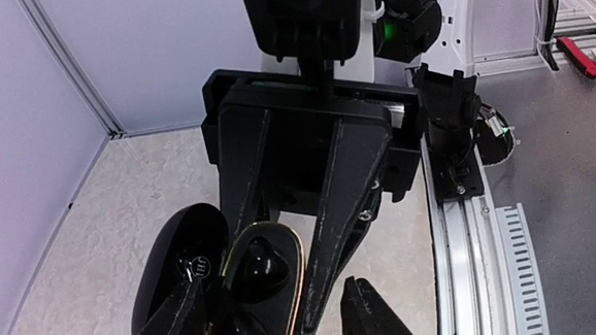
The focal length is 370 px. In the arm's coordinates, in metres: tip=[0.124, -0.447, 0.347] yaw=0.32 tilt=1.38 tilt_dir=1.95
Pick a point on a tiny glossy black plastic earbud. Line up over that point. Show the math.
Tiny glossy black plastic earbud: pixel (262, 274)
Going straight down, the gripper lands at: (271, 296)
Error right in the picture ≈ -0.001 m
Error up in the picture ≈ 0.004 m
Picture right, in the arm's axes = (cos(yaw), sin(yaw)) = (cos(0.32), sin(0.32)) = (0.949, 0.315)
Picture up, in the arm's axes = (-sin(yaw), cos(yaw)) = (-0.315, 0.949)
Move = error right · picture right + error up · picture up = -0.001 · (0.949, 0.315) + 0.004 · (-0.315, 0.949) = (-0.002, 0.003) m
Goal = tip + move = (0.124, -0.447) + (-0.002, 0.003) = (0.122, -0.444) m
Distance to move = √((-0.002)² + 0.003²) = 0.004 m
Lined up before the move (within 0.02 m)? 0.004 < 0.02, so yes
